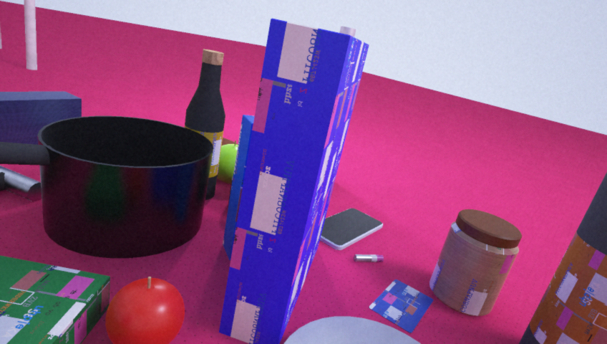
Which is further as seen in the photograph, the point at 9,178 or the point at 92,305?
the point at 9,178

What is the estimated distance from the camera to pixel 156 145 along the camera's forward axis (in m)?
0.581

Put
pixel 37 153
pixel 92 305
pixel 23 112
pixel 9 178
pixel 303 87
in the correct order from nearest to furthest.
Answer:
pixel 303 87, pixel 92 305, pixel 37 153, pixel 9 178, pixel 23 112

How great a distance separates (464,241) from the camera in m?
0.446

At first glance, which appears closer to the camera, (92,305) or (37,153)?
(92,305)

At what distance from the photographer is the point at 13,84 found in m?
1.014

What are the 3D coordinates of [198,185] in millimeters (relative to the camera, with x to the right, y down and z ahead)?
(-131, 17, 469)

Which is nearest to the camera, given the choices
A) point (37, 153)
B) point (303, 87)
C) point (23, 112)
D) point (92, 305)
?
point (303, 87)

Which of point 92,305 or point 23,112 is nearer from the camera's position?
point 92,305

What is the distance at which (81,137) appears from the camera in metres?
0.519

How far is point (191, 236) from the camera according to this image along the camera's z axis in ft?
1.625

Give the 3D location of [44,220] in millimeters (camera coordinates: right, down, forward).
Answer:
(-310, 58, 447)

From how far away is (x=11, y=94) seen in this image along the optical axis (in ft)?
2.098

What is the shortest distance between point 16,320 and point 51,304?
0.024 metres

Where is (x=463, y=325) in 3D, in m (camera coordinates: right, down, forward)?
(0.191, 0.183, 0.447)

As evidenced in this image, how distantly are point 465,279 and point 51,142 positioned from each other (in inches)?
21.12

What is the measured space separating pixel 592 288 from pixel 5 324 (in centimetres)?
48.7

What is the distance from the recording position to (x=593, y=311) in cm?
34.0

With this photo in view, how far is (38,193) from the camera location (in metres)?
0.505

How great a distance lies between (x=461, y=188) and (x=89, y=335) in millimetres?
886

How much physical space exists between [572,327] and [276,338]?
0.279 m

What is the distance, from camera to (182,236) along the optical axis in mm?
474

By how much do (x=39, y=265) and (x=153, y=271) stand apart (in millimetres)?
112
